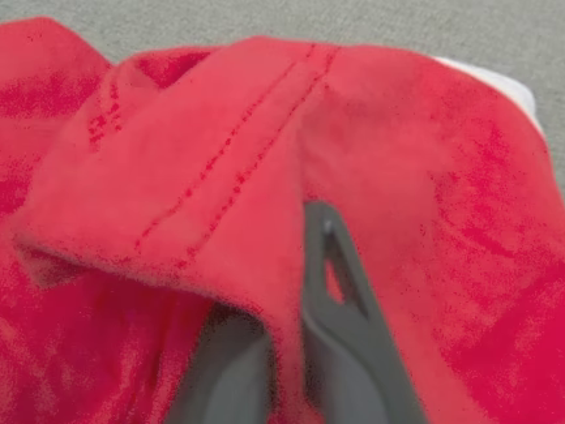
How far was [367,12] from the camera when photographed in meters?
0.270

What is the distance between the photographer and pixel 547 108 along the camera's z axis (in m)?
0.220

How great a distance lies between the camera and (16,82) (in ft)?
0.419

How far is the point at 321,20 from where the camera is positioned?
0.266 meters

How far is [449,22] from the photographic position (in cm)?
26.2

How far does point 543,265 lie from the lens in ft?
0.482

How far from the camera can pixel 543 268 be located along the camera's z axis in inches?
5.79
